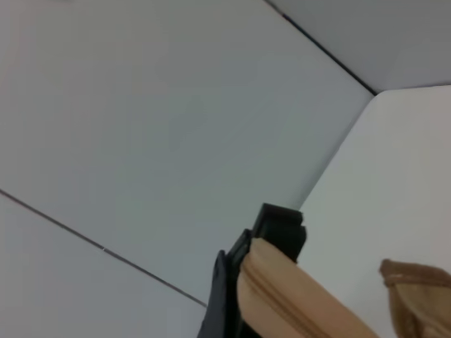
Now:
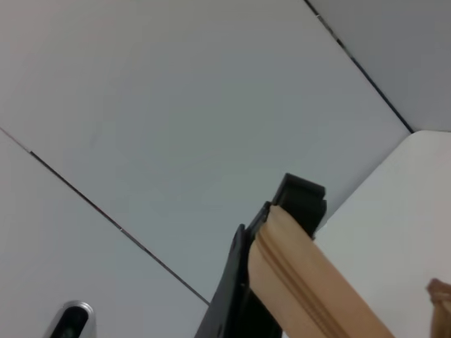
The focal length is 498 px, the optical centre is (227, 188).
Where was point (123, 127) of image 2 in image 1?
[85, 147]
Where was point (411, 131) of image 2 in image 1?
[374, 94]
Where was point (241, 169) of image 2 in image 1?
[213, 165]
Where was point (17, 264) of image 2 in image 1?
[7, 304]
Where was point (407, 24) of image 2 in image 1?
out of view
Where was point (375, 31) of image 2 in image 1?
[317, 2]
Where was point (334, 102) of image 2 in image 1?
[292, 79]
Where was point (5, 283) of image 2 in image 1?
out of view
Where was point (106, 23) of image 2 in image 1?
[44, 45]
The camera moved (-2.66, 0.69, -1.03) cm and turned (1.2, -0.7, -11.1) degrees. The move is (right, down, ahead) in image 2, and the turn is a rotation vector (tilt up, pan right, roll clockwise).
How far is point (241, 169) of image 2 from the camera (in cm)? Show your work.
In image 1: (213, 165)
Lens distortion: small
Without the rotation = (213, 165) rotated by (-1.2, 0.7, 11.1) degrees = (223, 174)
Shift in x = 223 - 241 = -18 px
Pixels from centre = 223 - 227 = -4 px
Depth = (focal length * move right - pixels from centre * move ahead) / shift = (498 * (-2.66) - (-4) * (-1.03)) / (-18) = (-1324.68 - 4.12) / (-18) = -1328.8 / (-18) = 73.8 cm
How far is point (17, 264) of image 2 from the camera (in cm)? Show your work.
In image 1: (7, 304)
Lens distortion: small
Without the rotation = (7, 304) rotated by (-1.2, 0.7, 11.1) degrees = (-6, 270)
Shift in x = -6 - 17 = -23 px
Pixels from centre = -6 - 227 = -233 px
Depth = (focal length * move right - pixels from centre * move ahead) / shift = (498 * (-2.66) - (-233) * (-1.03)) / (-23) = (-1324.68 - 239.99) / (-23) = -1564.67 / (-23) = 68.0 cm
